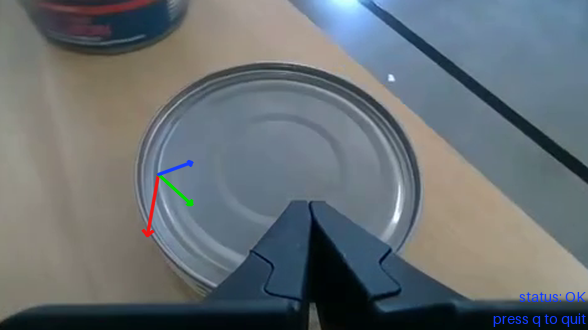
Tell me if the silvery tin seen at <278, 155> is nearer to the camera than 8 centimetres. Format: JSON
{"value": false}
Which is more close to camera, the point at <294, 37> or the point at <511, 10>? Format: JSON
{"value": "point at <294, 37>"}
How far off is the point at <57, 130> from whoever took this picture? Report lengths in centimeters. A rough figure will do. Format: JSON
{"value_cm": 32}
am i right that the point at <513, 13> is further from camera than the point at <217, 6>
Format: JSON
{"value": true}
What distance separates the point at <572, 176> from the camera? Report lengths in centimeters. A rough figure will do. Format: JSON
{"value_cm": 155}
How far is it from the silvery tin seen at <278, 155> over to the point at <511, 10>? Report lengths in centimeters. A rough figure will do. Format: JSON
{"value_cm": 244}
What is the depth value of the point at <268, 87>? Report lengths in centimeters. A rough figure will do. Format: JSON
{"value_cm": 17}
